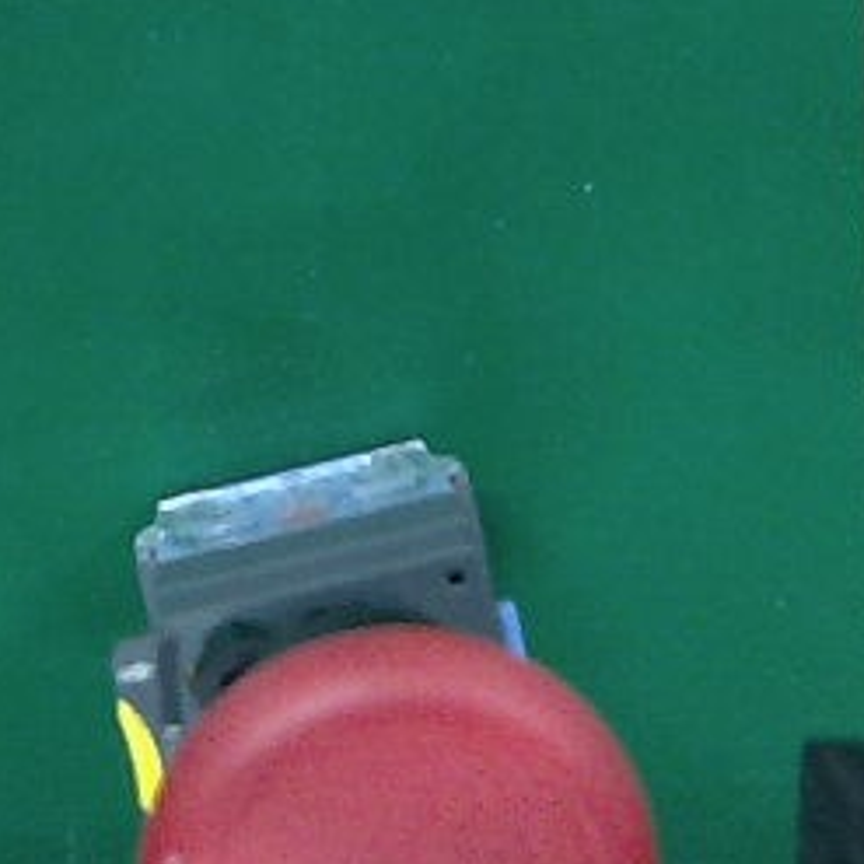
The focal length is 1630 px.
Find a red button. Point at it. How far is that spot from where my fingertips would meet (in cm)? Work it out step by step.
Where the fingertips would meet: pixel (329, 796), depth ≈ 16.0 cm
Red button: pixel (400, 837), depth ≈ 14.9 cm
Forward = object depth − fingertip depth = 14.9 − 16.0 = -1.1 cm
Right of the fingertips ≈ 0.6 cm
Down from the fingertips ≈ 0.0 cm
Distance = √(forward² + right² + down²) = √((-1.1)² + 0.6² + 0.0²) = 1.3 cm
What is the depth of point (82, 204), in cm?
18.4
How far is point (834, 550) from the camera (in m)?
0.190
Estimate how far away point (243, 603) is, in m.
0.174
